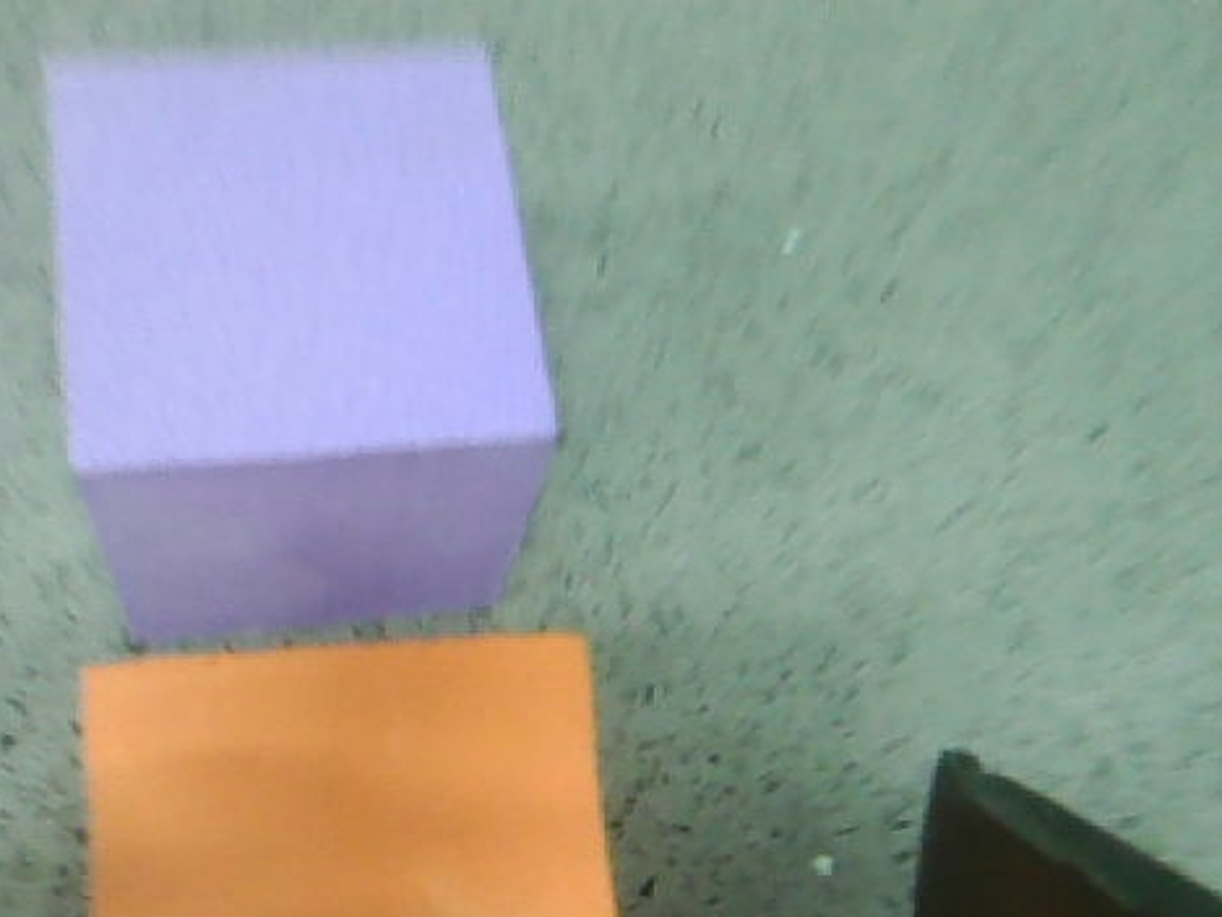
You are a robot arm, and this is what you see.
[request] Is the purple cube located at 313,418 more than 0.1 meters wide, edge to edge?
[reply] no
